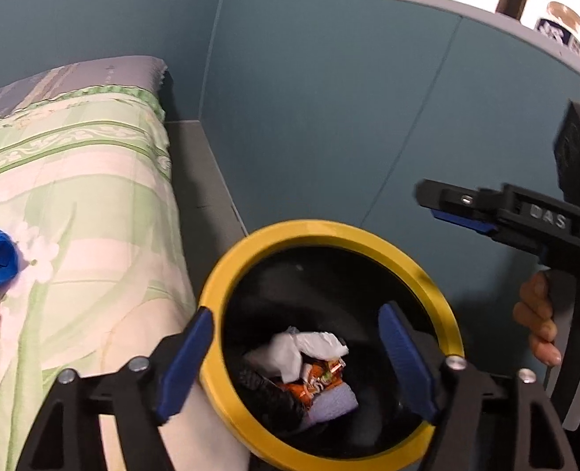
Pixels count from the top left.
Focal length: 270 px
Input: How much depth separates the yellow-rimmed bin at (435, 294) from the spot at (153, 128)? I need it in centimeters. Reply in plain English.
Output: Roughly 22.7 cm farther from the camera.
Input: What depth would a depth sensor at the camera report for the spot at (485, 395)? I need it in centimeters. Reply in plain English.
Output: The camera is 5.6 cm from the spot at (485, 395).
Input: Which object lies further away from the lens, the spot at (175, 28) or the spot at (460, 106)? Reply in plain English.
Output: I think the spot at (175, 28).
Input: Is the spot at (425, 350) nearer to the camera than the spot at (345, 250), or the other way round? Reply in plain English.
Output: The spot at (425, 350) is nearer the lens.
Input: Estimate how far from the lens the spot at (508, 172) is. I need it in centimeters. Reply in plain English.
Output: The camera is 23.5 cm from the spot at (508, 172).
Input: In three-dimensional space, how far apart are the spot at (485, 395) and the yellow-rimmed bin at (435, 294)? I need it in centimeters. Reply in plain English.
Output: About 24.9 cm.
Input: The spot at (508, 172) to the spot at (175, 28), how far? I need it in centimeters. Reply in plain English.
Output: The distance is about 164.4 cm.
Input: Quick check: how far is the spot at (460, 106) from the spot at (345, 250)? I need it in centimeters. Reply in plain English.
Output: Around 24.5 cm.
